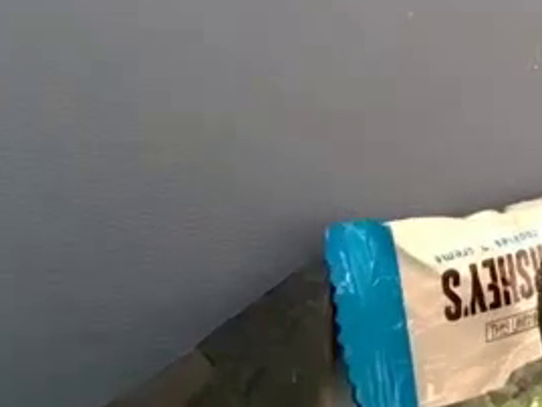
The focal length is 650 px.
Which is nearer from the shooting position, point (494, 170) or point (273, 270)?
point (273, 270)

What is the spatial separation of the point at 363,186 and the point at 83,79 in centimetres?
4.6

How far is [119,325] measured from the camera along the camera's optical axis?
0.09m

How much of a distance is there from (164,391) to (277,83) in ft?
0.17

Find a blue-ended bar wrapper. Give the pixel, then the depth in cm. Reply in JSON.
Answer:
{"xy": [512, 293], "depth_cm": 10.7}

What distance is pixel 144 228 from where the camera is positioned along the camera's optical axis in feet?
0.30

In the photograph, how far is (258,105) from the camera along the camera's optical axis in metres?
0.10

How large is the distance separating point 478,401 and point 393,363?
0.075 feet

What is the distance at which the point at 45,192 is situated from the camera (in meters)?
0.09

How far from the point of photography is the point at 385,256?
9.9 cm

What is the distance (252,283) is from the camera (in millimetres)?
100

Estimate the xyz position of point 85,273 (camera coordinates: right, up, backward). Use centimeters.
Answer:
(-2.3, -0.9, -8.9)

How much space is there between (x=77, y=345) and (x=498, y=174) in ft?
0.26

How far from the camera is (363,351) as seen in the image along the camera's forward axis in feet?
0.32

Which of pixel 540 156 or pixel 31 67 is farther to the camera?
pixel 540 156

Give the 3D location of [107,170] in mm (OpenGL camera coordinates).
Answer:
(-21, 4, -90)

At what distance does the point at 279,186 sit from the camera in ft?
0.33
